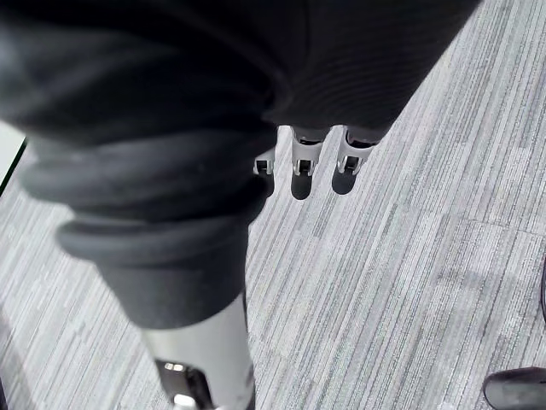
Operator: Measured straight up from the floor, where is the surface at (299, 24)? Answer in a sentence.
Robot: It's 0.583m up.
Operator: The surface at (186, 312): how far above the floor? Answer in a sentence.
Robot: Its height is 0.563m.
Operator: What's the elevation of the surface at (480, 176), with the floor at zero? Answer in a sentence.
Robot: Its height is 0.000m.
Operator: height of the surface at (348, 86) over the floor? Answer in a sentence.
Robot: Its height is 0.556m.
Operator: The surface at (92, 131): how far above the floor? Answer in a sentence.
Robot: Its height is 0.599m.
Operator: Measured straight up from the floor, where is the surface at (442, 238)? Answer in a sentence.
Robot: It's 0.000m up.
